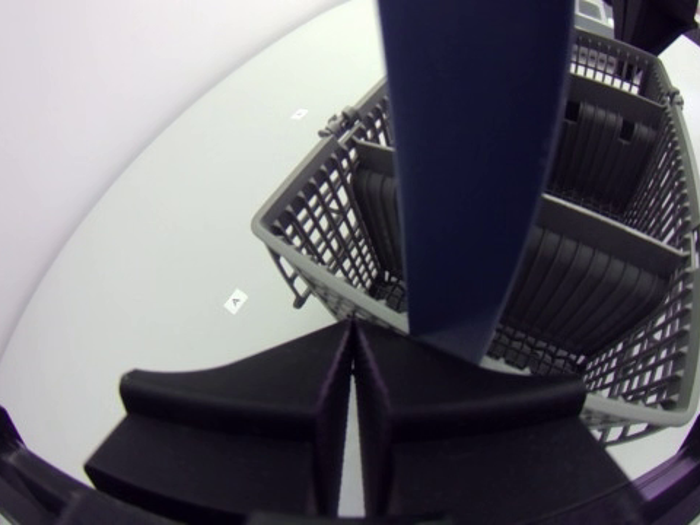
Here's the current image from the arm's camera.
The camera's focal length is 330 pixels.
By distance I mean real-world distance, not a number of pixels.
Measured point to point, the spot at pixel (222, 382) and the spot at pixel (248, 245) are 23.6 centimetres apart.
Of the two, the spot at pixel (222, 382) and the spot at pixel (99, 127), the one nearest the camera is the spot at pixel (222, 382).
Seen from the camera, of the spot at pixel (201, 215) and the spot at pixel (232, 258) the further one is the spot at pixel (201, 215).
